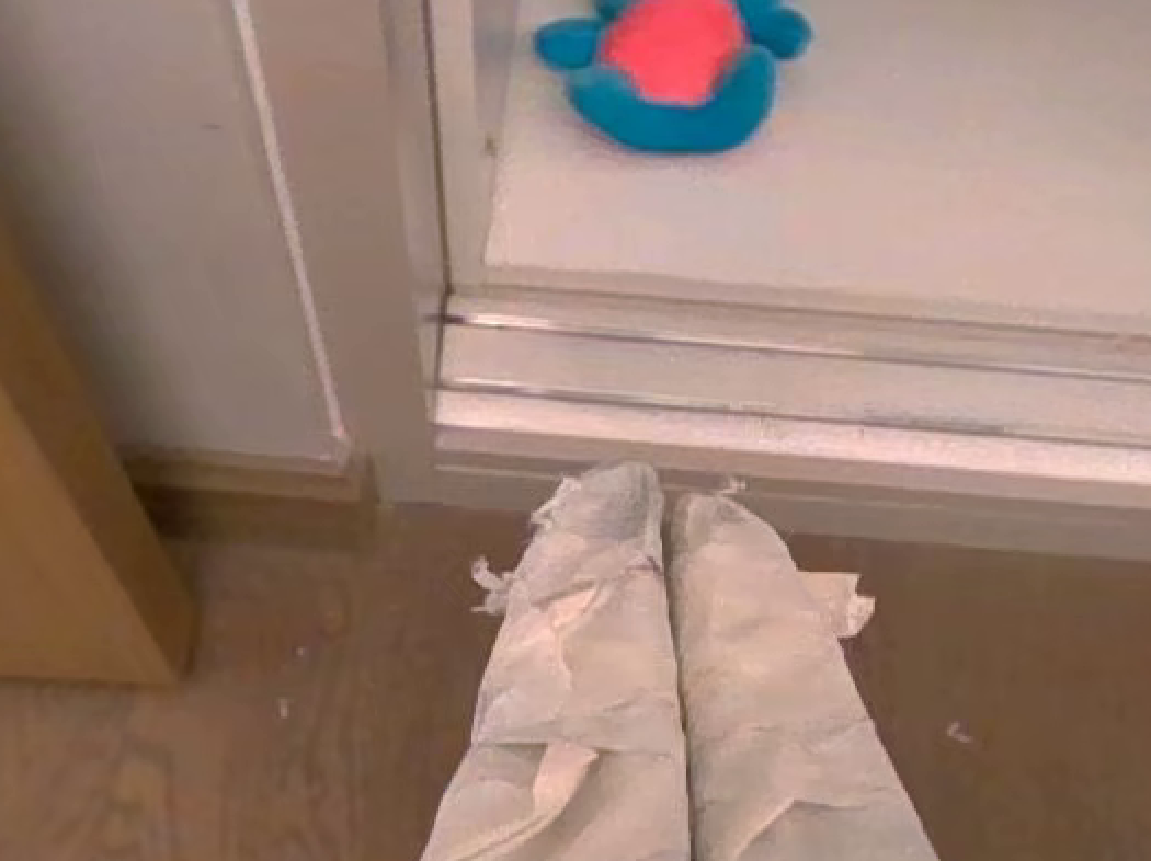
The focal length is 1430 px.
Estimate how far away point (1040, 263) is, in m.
0.762
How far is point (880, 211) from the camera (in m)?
0.775
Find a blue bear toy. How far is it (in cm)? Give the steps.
Location: (693, 31)
Edge pixels: (592, 1), (807, 41)
Size in pixels = √((807 − 592)² + (41 − 1)²) = 219 px
Actual size ≈ 12.2 cm
Depth = focal length × actual size / size in pixels = 1430 × 12.2 / 219 = 79.7 cm
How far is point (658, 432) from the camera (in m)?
0.732
